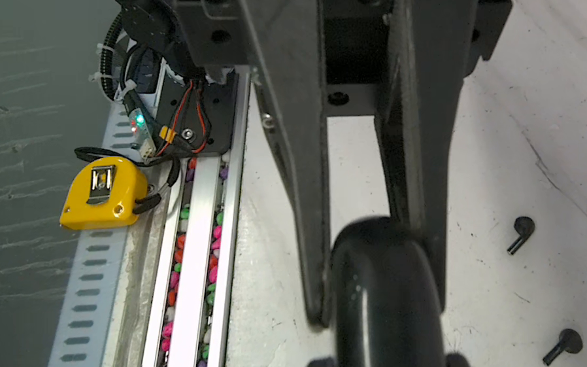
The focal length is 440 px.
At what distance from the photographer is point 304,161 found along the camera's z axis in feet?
0.330

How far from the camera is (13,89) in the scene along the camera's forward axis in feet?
1.609

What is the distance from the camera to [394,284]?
8.2 cm

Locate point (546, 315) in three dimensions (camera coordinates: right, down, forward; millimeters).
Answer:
(195, 96, 321)

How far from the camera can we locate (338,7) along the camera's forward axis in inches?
4.66

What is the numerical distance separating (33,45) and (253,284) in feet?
1.120

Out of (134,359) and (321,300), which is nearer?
(321,300)

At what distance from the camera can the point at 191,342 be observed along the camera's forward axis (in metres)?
0.374

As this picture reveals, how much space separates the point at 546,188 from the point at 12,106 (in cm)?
50.5

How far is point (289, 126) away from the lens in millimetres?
102

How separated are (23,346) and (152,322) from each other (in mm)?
95

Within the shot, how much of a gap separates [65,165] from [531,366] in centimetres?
42.5

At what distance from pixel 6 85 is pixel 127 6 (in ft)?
0.723

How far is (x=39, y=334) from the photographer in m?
0.399

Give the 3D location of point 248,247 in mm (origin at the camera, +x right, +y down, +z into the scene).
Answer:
(-33, 47, 387)

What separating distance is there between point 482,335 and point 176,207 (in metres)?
0.272

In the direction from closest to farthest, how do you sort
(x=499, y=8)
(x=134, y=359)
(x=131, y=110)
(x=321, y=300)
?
(x=321, y=300) → (x=499, y=8) → (x=134, y=359) → (x=131, y=110)

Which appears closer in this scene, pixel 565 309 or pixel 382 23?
pixel 382 23

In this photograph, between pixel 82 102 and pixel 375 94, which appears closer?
pixel 375 94

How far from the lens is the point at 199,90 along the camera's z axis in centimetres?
43.2

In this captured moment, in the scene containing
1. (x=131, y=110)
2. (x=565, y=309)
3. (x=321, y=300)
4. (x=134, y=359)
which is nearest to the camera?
(x=321, y=300)

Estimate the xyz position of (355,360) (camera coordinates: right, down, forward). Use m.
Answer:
(0.011, 0.028, 0.079)

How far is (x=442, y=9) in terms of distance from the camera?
0.101 m
